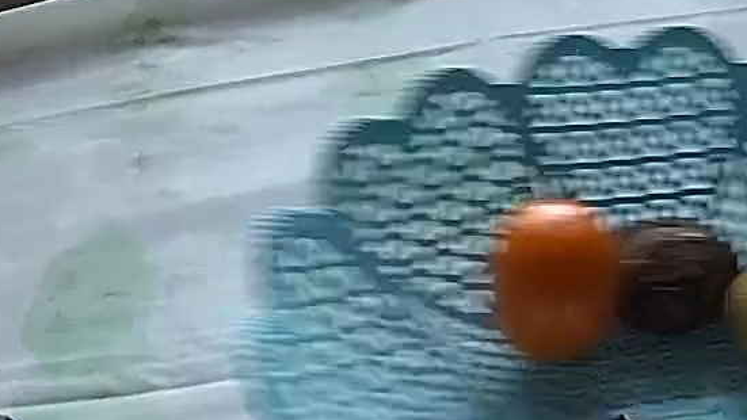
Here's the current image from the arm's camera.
(1) how wide the orange fruit at (553, 264) is?
(A) 3.2 centimetres
(B) 1.5 centimetres
(C) 4.8 centimetres
(D) 2.2 centimetres
Solution: A
(2) What is the depth value of the orange fruit at (553, 264)?
(A) 19.8 centimetres
(B) 41.2 centimetres
(C) 9.5 centimetres
(D) 85.6 centimetres
Solution: A
(3) If you measured straight from the orange fruit at (553, 264) to the light blue lattice basket at (387, 386) with a ruler, what would you get?
(A) 2.0 centimetres
(B) 3.2 centimetres
(C) 5.1 centimetres
Solution: C
